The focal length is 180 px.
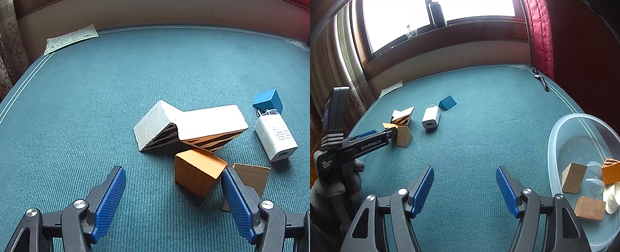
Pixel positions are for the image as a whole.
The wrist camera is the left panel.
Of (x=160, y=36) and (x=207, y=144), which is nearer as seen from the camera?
(x=207, y=144)

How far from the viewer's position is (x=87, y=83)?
241mm

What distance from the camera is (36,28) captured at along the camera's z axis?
437mm

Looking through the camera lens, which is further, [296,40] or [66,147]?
[296,40]

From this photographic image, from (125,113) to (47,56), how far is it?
302 millimetres

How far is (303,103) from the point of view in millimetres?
187

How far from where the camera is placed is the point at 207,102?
0.198 meters

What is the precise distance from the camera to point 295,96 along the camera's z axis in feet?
0.651

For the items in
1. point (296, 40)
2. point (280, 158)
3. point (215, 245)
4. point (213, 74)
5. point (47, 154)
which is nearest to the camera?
point (215, 245)

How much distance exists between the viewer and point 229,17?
0.417 metres

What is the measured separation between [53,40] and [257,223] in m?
0.546

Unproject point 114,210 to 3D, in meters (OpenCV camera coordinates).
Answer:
(-0.025, 0.050, 0.095)

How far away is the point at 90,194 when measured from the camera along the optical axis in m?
0.087

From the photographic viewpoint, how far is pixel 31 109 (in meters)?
0.213

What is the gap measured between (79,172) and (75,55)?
10.61 inches

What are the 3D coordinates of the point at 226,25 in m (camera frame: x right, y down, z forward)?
(0.192, -0.282, 0.406)

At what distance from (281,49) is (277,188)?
0.368 meters
